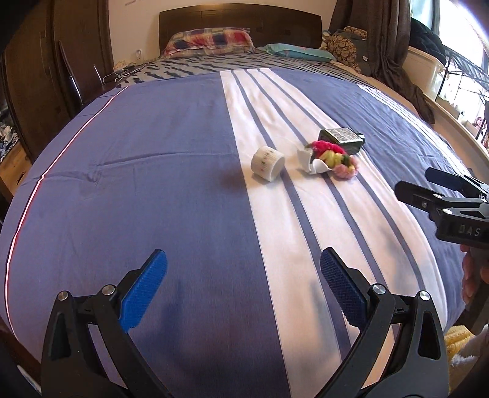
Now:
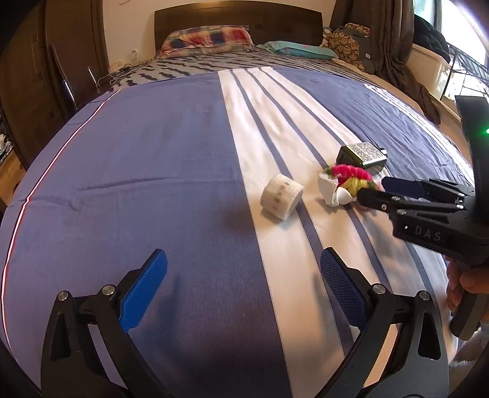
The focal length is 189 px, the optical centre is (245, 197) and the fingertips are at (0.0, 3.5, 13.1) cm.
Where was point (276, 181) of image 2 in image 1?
[262, 149]
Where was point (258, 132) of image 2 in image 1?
[252, 121]
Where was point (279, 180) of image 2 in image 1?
[265, 149]
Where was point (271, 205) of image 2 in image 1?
[259, 168]
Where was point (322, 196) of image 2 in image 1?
[302, 166]
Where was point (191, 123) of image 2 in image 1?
[195, 114]
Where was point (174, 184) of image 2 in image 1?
[182, 156]
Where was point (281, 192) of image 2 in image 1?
[266, 156]
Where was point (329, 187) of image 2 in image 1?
[306, 156]
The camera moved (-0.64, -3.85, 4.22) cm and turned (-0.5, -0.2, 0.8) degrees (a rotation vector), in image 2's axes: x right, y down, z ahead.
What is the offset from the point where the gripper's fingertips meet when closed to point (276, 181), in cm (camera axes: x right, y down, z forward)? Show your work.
Same point in image 1: (262, 149)
Lens distortion: small
Without the rotation = (262, 149) rotated by (0.5, 0.2, -0.8) degrees = (262, 147)
Parallax in y = 147 − 181 = -34 px
Pixels from centre = 147 − 197 = -50 px
Depth = (focal length × move down − pixels from centre × move ahead) ÷ parallax = (189 × (-3.85) − (-50) × 4.22) ÷ (-34) = (-727.65 − (-211)) ÷ (-34) = -516.65 ÷ (-34) = 15.2 cm
Right of the camera = (x − centre x) × depth ÷ focal length = (276 − 245) × 15.2 ÷ 189 = 2.5 cm
Down from the camera = (y − centre y) × depth ÷ focal length = (181 − 197) × 15.2 ÷ 189 = -1.3 cm
Offset = (right, down, depth) − fingertips = (2.5, -1.3, 15.2) − (0.0, 3.5, 13.1) = (2.5, -4.8, 2.1) cm
Between the fingers? no
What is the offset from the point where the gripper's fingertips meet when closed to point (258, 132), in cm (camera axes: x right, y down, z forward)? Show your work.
Same point in image 1: (252, 121)
Lens distortion: too large to triangulate
Depth ≈ 25.8 cm
Right of the camera ≈ 1.8 cm
Down from the camera ≈ -9.3 cm
Offset = (right, down, depth) − fingertips = (1.8, -9.3, 25.8) − (0.0, 3.5, 13.1) = (1.8, -12.8, 12.7) cm
Between the fingers? no
